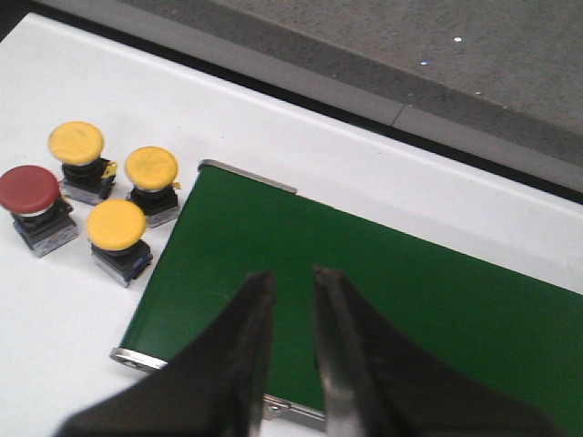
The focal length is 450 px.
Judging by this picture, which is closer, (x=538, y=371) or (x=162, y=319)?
(x=162, y=319)

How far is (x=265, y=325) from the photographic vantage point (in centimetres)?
10.4

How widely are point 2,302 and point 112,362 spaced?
0.091 m

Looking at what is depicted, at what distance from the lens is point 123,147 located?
1.378ft

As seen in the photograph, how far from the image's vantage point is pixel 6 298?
1.080ft

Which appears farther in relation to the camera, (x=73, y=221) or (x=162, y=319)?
(x=73, y=221)

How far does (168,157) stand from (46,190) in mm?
85

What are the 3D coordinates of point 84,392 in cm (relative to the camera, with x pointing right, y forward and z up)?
(-14.4, 31.1, -13.4)

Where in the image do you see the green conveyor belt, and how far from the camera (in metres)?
[383,300], 0.330 metres

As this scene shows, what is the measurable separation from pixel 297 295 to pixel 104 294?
152mm

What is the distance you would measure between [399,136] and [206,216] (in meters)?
0.283

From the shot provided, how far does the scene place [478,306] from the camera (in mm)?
347

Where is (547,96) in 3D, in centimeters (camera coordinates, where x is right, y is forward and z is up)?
(25.9, 45.8, 10.3)

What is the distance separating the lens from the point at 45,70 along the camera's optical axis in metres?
0.444

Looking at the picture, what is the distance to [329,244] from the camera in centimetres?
34.3

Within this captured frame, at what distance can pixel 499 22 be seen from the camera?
51.2 cm

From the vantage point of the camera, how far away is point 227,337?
0.084 meters
